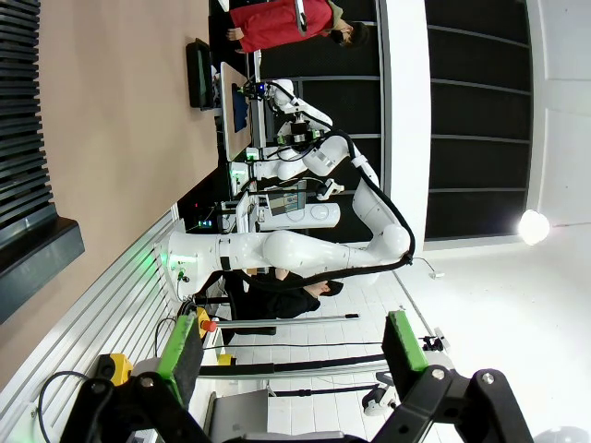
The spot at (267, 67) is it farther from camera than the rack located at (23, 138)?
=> Yes
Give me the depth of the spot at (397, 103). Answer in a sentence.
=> The z-distance from the camera to the spot at (397, 103) is 4.46 metres.
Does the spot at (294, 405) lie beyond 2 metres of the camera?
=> Yes
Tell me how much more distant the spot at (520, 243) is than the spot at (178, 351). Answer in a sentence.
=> Compared with the spot at (178, 351), the spot at (520, 243) is farther from the lens by 5.11 metres.
